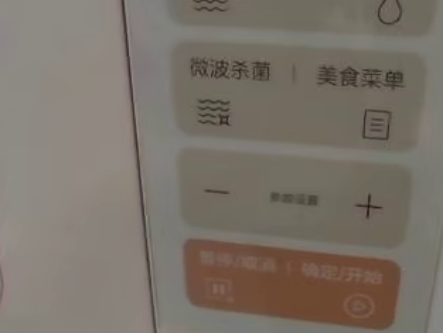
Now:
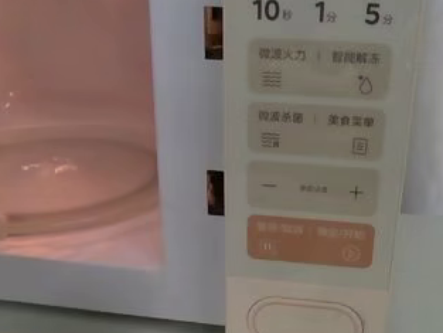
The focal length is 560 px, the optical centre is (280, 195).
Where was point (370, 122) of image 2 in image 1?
[396, 80]
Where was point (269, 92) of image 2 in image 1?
[207, 23]
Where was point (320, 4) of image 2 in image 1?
out of view
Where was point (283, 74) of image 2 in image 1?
out of view
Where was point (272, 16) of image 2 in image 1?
out of view
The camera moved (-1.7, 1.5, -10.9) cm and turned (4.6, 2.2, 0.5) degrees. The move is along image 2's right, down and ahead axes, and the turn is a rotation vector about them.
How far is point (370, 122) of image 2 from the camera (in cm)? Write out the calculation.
Match in image 1: (396, 80)
Lens distortion: small
Corrected for the turn = (396, 80) rotated by (-4.6, -2.2, -0.5) degrees = (372, 126)
Shift in y = 126 - 122 = 4 px, too small to triangulate
Estimated depth ≈ 23.5 cm
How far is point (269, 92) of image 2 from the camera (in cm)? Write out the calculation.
Match in image 1: (207, 23)
Lens distortion: small
Corrected for the turn = (207, 23) rotated by (-4.6, -2.2, -0.5) degrees = (185, 71)
Shift in x = 185 - 269 = -84 px
Pixels from centre = 185 - 280 = -95 px
Depth = (focal length * move right - pixels from centre * move ahead) / shift = (560 * (-1.7) - (-95) * (-10.9)) / (-84) = (-952 - 1035.5) / (-84) = -1987.5 / (-84) = 23.7 cm
